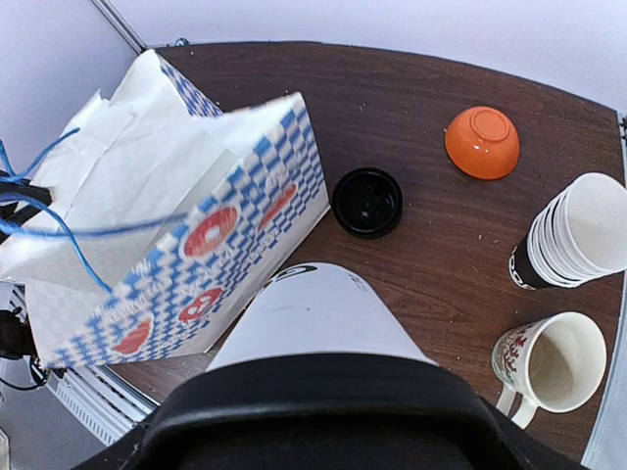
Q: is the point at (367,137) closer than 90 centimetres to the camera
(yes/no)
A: yes
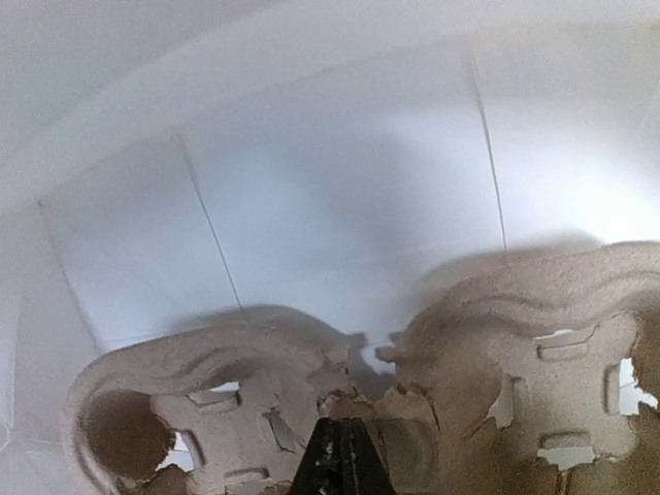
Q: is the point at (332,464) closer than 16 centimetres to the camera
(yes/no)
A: yes
